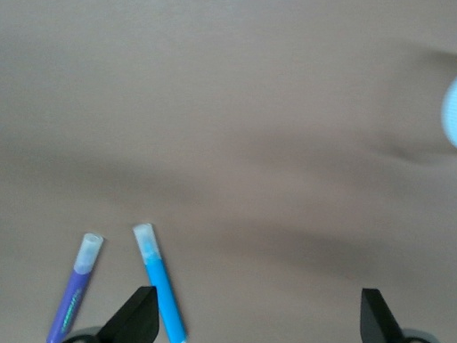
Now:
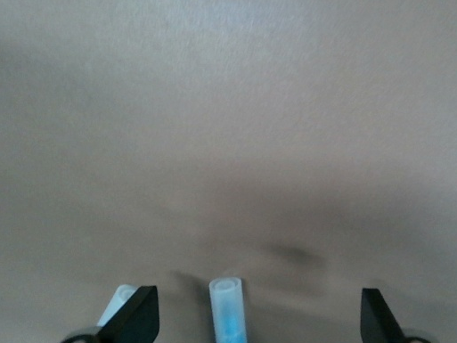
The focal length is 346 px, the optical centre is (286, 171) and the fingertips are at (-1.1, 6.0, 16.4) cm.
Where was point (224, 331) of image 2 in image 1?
[144, 251]
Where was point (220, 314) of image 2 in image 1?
[141, 241]
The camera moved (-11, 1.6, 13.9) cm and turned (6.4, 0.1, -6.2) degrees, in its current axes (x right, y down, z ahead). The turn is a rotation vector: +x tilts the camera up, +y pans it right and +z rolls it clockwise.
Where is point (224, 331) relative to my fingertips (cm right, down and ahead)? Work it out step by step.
Same point in image 1: (144, 251)
Lens distortion: small
With the camera's turn undone = (144, 251) rotated by (-6.4, -0.1, 6.2) degrees = (129, 276)
Parallax in x = 129 - 224 = -95 px
Pixels from centre = 129 - 286 = -157 px
Depth = (focal length * move right - pixels from centre * move ahead) / parallax = (346 * (-11) - (-157) * 13.9) / (-95) = (-3806 - (-2182.3)) / (-95) = -1623.7 / (-95) = 17.1 cm
Right of the camera = (x - centre x) * depth / focal length = (224 - 286) * 17.1 / 346 = -3.1 cm
Down from the camera = (y - centre y) * depth / focal length = (331 - 171) * 17.1 / 346 = 7.9 cm
Offset = (right, down, depth) - fingertips = (-3.1, 7.9, 17.1) - (-1.1, 6.0, 16.4) = (-2.0, 1.9, 0.7) cm
Would the fingertips close on that exact spot? no
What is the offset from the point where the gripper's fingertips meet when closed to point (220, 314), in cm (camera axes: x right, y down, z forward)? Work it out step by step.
Same point in image 1: (141, 241)
Lens distortion: small
With the camera's turn undone = (141, 241) rotated by (-6.4, -0.1, 6.2) degrees = (127, 266)
Parallax in x = 127 - 220 = -93 px
Pixels from centre = 127 - 286 = -159 px
Depth = (focal length * move right - pixels from centre * move ahead) / parallax = (346 * (-11) - (-159) * 13.9) / (-93) = (-3806 - (-2210.1)) / (-93) = -1595.9 / (-93) = 17.2 cm
Right of the camera = (x - centre x) * depth / focal length = (220 - 286) * 17.2 / 346 = -3.3 cm
Down from the camera = (y - centre y) * depth / focal length = (314 - 171) * 17.2 / 346 = 7.1 cm
Offset = (right, down, depth) - fingertips = (-3.3, 7.1, 17.2) - (-1.1, 6.0, 16.4) = (-2.2, 1.1, 0.8) cm
Would the fingertips close on that exact spot? maybe
